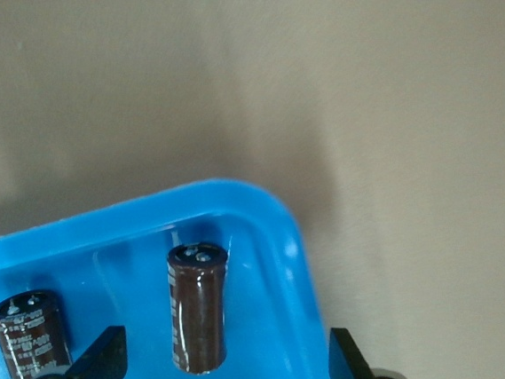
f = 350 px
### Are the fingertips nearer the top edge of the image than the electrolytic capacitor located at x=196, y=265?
No.

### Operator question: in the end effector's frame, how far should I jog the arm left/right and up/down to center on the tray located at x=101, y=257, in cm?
You'd move 7.0 cm left and 3.8 cm up.

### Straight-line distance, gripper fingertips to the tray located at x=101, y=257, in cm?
It's 8.4 cm.

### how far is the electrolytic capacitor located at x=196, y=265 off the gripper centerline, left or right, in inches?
It's 0.5 in left.

